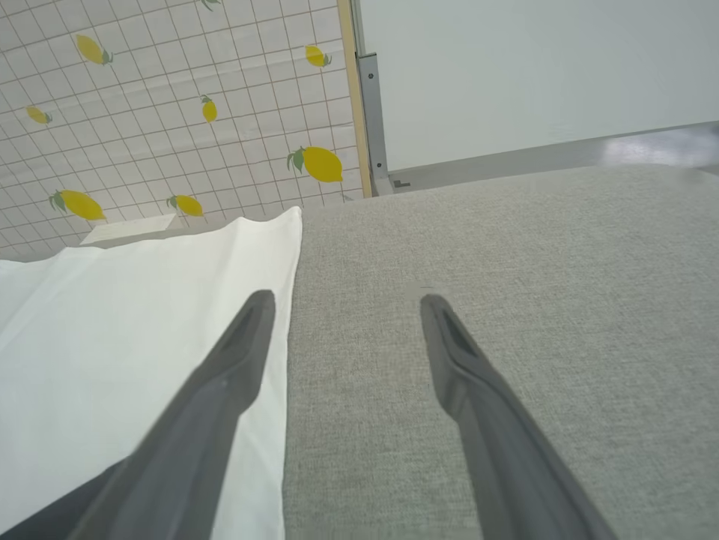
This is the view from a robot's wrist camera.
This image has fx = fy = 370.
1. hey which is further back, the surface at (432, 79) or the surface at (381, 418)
surface at (432, 79)
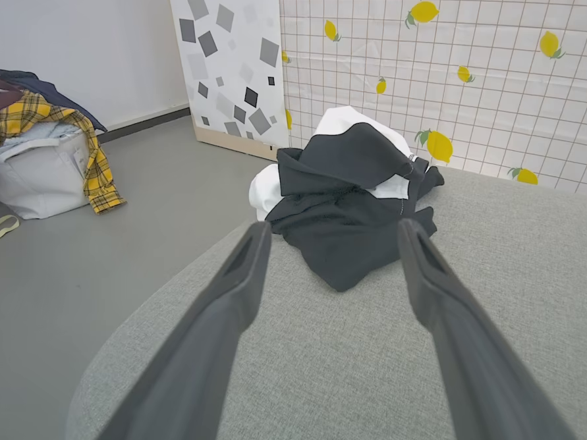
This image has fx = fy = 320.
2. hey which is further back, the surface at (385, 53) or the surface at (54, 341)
surface at (385, 53)
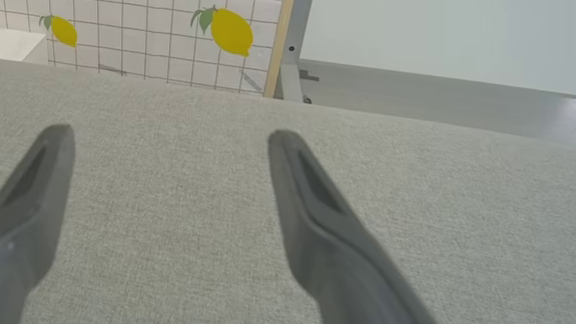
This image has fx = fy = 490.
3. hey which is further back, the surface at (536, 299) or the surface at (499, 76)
surface at (499, 76)
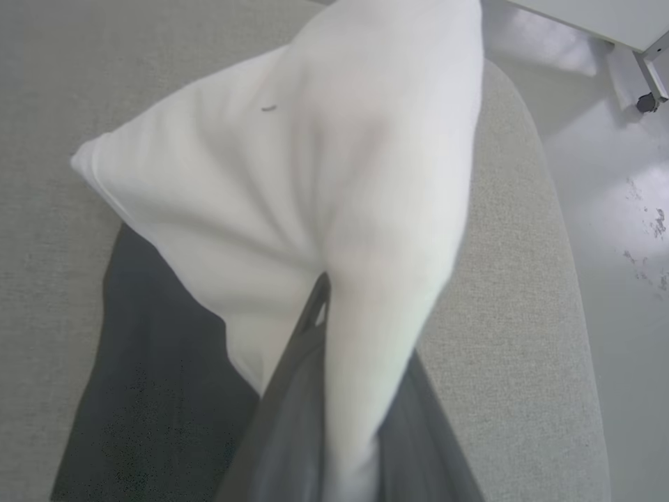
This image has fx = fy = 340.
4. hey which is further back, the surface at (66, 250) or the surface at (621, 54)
surface at (621, 54)
